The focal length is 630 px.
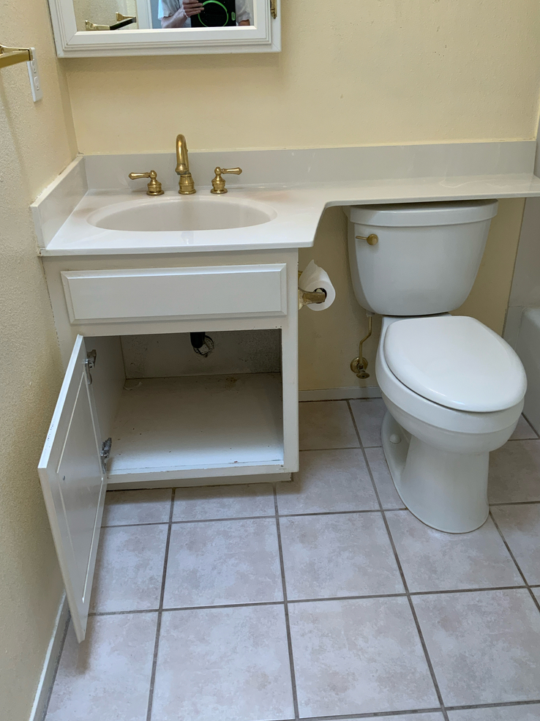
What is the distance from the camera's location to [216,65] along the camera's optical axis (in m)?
1.63

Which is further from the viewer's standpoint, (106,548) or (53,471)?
(106,548)

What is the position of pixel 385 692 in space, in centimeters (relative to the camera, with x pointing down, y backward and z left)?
(64, -121, -23)

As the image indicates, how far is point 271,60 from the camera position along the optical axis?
5.35 ft

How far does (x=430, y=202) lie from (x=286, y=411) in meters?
0.67

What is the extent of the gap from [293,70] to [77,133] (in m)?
0.60

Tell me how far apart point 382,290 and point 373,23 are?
686 millimetres

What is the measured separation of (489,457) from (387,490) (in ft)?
1.16

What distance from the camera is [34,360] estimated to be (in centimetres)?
127

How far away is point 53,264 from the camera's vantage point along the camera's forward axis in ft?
4.47

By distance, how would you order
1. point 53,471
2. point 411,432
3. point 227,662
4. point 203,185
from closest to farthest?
point 53,471
point 227,662
point 411,432
point 203,185

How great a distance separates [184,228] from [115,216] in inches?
7.7

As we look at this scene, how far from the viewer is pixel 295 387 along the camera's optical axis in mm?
1562

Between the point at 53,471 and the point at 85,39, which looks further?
the point at 85,39

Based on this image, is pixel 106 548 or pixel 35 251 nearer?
pixel 35 251

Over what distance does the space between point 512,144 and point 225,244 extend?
0.95 m

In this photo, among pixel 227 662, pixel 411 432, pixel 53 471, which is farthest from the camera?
pixel 411 432

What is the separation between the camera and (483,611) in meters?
1.37

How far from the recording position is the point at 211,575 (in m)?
1.48

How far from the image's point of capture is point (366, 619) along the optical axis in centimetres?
136

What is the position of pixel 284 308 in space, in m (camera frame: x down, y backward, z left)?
(-0.12, -1.45, -0.03)

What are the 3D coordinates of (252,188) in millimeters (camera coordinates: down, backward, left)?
(-485, -1761, 48)

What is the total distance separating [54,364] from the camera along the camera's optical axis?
1409 millimetres
